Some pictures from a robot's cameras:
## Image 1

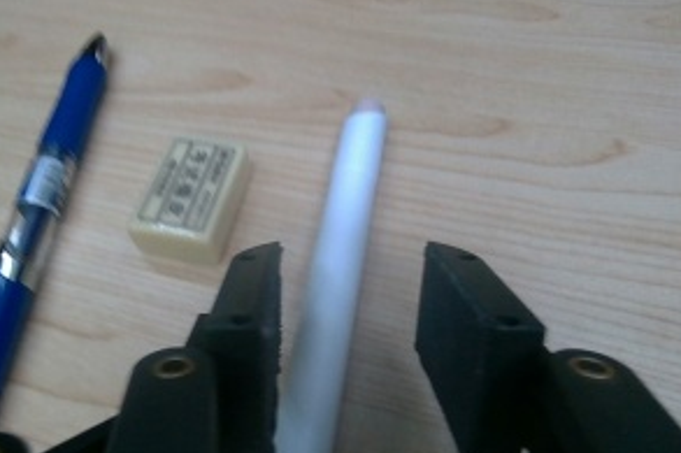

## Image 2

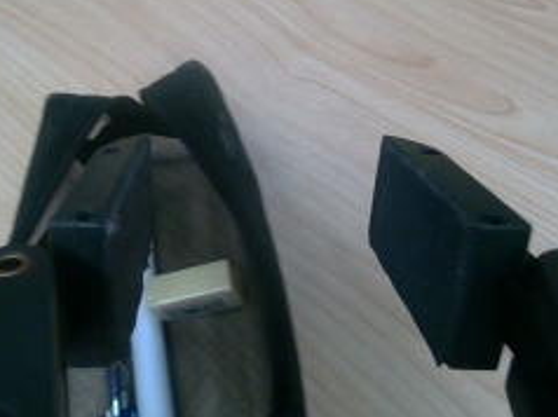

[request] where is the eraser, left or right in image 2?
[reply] Left.
